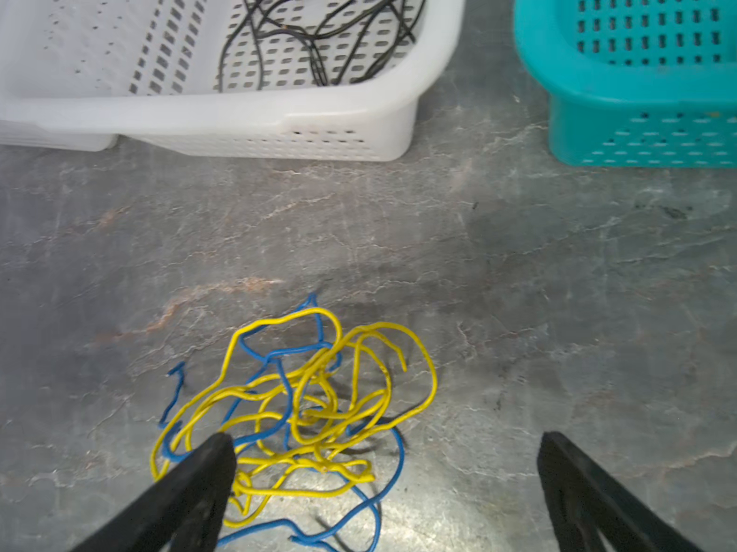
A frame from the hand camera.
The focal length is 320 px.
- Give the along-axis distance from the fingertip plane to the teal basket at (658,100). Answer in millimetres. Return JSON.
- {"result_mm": 39}
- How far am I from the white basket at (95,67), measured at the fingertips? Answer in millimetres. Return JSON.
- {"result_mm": 289}
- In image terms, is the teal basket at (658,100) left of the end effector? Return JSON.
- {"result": false}
